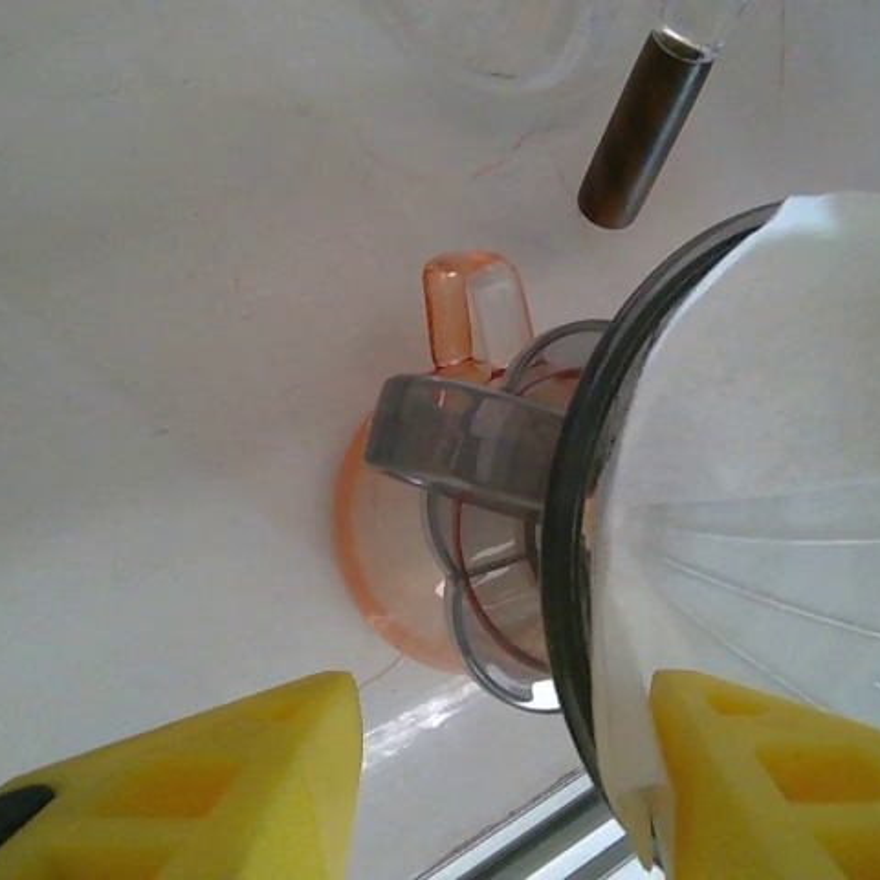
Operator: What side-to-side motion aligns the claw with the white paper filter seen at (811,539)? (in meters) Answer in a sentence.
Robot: For the fingers to line up with the white paper filter seen at (811,539), the hand should shift 0.058 meters to the right.
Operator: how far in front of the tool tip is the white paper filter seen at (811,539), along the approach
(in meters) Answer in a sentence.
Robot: In the gripper's forward direction, the gap from the tips to the white paper filter seen at (811,539) measures 0.045 meters.
